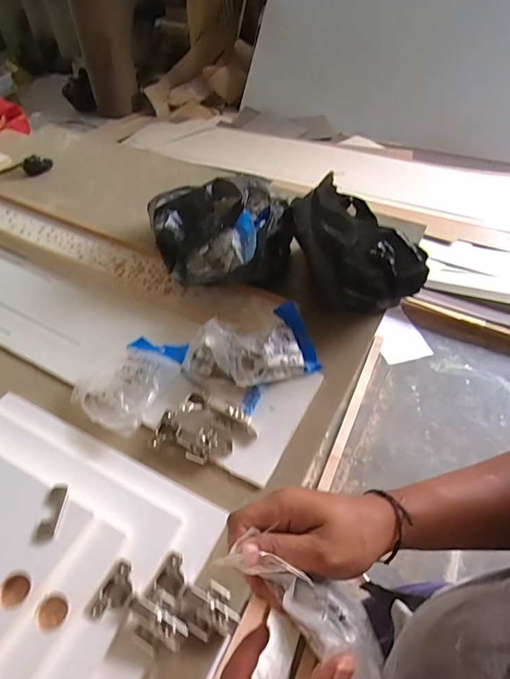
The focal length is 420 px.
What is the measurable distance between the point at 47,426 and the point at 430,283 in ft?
5.869

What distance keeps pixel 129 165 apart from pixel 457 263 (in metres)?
1.628

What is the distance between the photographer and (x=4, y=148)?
1195mm

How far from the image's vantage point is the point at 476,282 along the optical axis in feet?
6.488

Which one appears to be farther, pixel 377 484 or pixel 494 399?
pixel 494 399

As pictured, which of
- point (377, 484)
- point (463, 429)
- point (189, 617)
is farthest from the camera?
point (463, 429)

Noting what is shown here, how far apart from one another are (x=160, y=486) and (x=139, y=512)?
0.162 feet

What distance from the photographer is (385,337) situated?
179.0cm

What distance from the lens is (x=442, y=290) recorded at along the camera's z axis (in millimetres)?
1952

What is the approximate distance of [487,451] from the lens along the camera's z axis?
150.2 cm

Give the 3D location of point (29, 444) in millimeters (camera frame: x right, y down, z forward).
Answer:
(-316, 148, 588)

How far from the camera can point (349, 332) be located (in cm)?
77.2

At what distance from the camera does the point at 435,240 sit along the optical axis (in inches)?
83.31

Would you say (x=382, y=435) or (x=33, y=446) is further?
(x=382, y=435)

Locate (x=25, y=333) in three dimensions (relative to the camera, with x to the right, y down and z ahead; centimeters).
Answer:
(-42.9, -1.1, 78.5)

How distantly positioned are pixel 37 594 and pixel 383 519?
1.297 feet

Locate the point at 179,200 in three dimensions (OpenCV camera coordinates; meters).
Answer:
(-0.151, -0.277, 0.840)

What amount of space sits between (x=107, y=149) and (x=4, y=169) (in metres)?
0.298

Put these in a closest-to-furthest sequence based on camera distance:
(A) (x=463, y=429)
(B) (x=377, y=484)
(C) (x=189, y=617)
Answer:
(C) (x=189, y=617) → (B) (x=377, y=484) → (A) (x=463, y=429)

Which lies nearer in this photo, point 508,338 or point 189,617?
point 189,617

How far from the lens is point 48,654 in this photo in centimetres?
47.4

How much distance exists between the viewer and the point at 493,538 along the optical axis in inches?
13.67

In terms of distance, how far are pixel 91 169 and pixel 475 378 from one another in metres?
1.595
